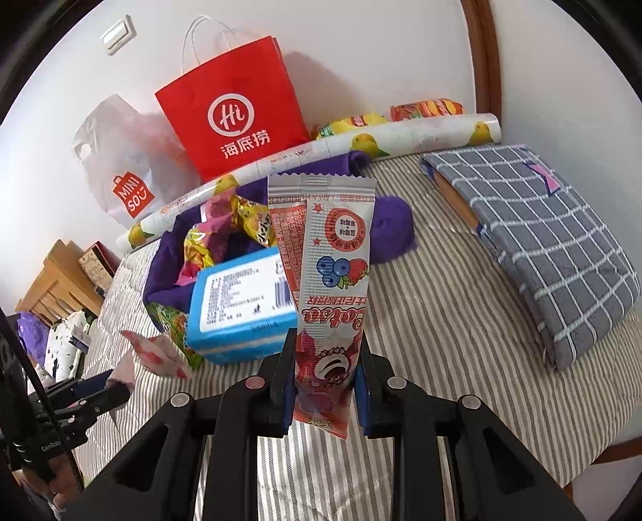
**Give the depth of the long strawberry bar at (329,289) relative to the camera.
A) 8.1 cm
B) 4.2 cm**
A

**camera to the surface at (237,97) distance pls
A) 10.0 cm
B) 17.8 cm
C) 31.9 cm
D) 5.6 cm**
C

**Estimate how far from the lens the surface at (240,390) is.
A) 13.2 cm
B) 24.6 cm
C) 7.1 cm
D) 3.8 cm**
C

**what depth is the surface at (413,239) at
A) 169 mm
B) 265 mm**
B

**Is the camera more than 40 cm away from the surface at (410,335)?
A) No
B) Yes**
A

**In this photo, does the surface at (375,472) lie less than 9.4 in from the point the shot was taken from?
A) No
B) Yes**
B

